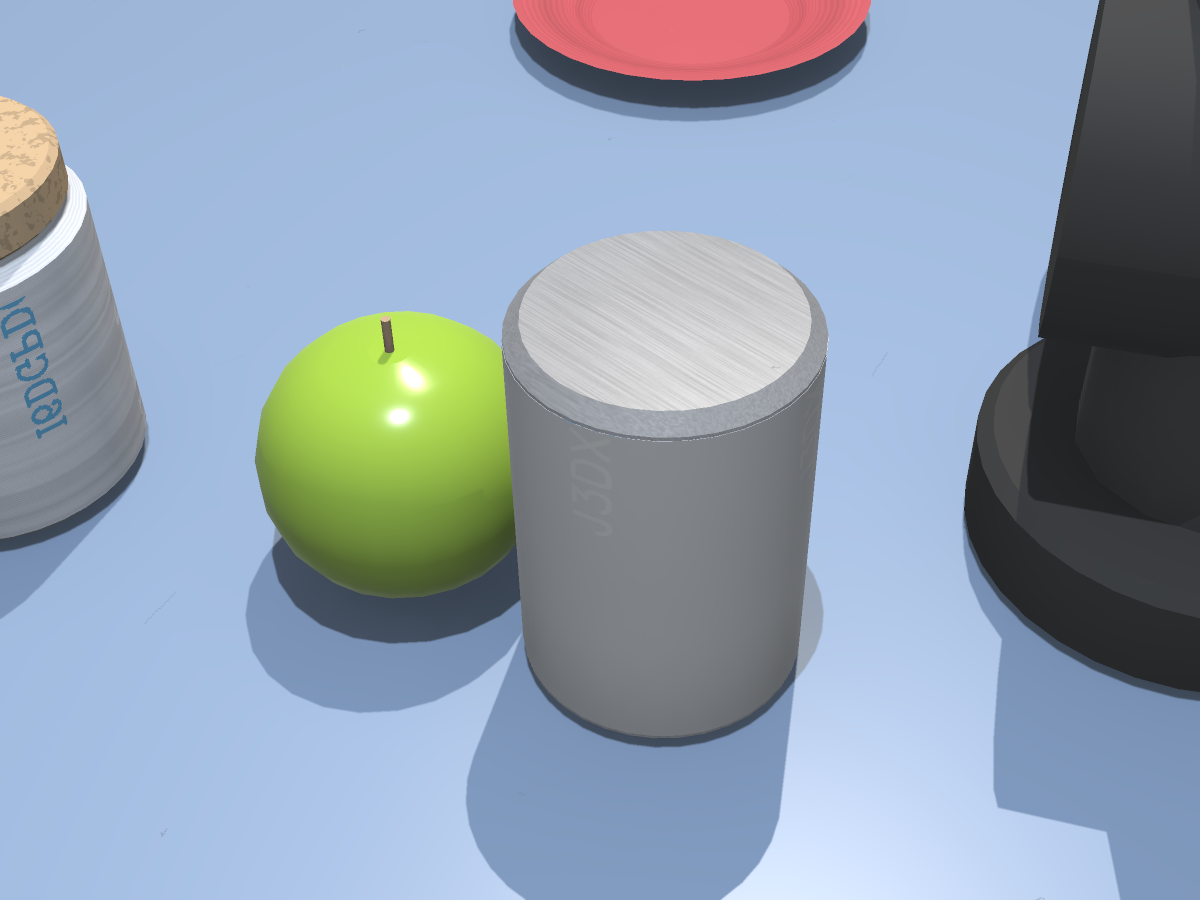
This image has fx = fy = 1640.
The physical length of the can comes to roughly 12.6 centimetres.
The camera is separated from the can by 35.4 centimetres.
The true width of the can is 7.0 centimetres.
